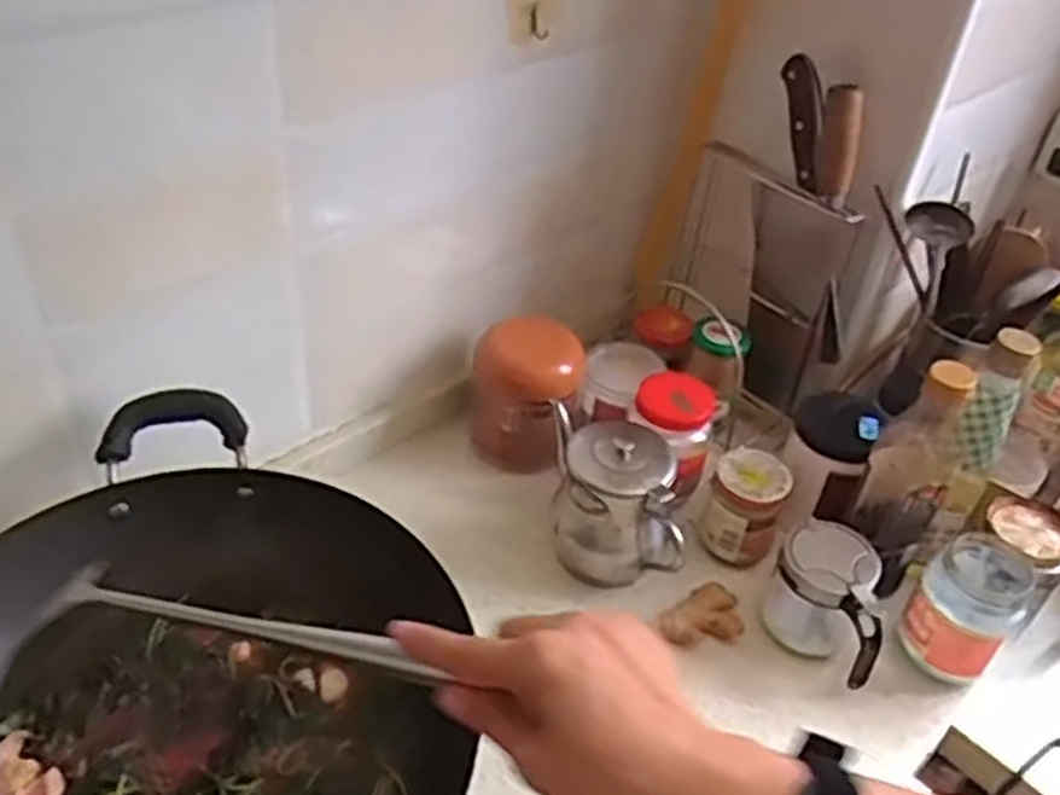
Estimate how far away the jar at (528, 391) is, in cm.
93.9
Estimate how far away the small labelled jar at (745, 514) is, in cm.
87.5
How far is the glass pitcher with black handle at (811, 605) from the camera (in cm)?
80.0
